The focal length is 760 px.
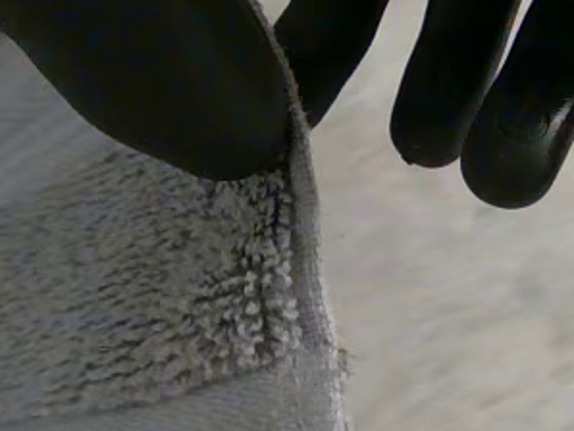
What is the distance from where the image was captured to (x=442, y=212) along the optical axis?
59.6 cm

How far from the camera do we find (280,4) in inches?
23.63

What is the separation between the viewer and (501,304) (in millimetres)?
594

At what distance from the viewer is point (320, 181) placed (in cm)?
59.2

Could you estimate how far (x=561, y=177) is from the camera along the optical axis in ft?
1.990

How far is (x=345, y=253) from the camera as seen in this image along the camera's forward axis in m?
0.587
